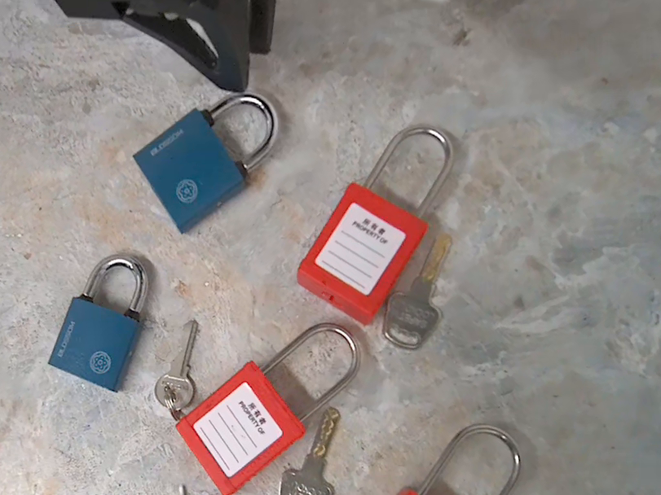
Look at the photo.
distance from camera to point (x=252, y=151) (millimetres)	294
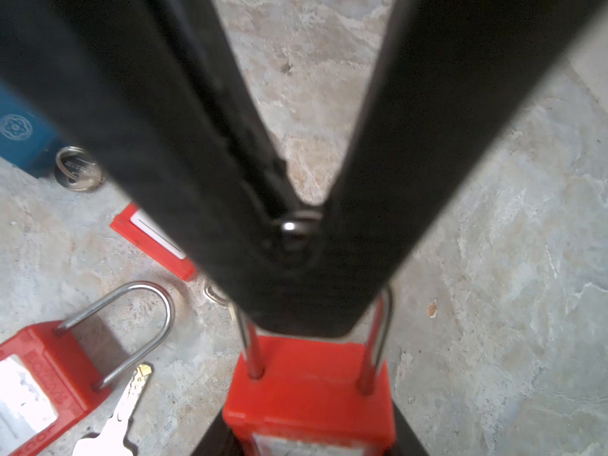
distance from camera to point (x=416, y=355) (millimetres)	159
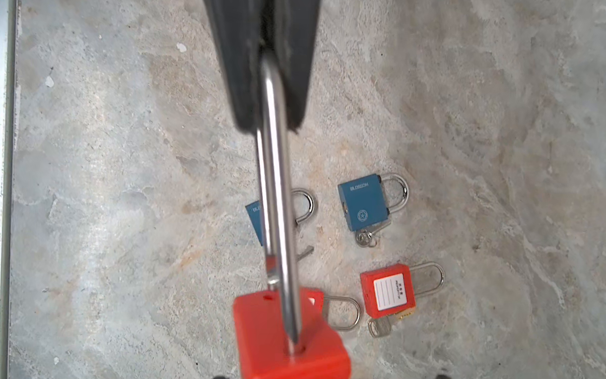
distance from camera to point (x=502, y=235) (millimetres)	366
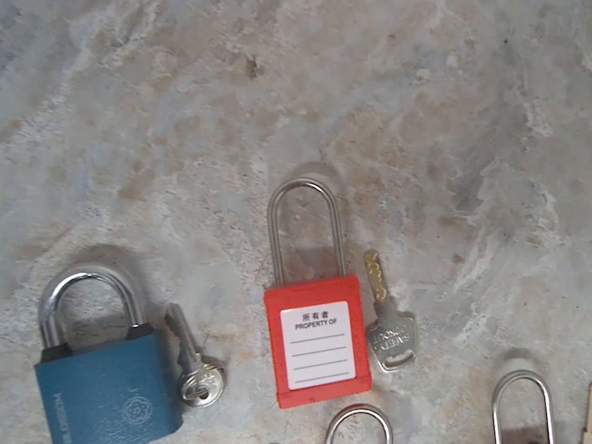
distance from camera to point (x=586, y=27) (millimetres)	189
